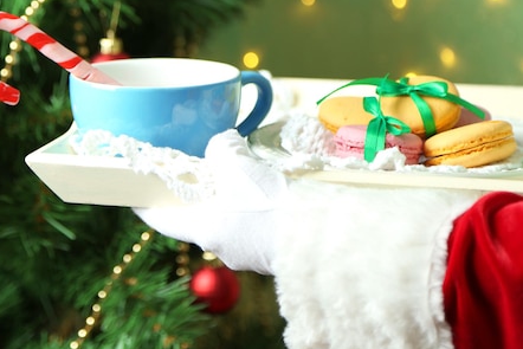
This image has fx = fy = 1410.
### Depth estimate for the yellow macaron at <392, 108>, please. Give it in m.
0.934 metres

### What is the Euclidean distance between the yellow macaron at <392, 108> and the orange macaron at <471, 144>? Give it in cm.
7.1 centimetres

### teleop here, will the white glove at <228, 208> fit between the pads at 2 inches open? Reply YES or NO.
NO

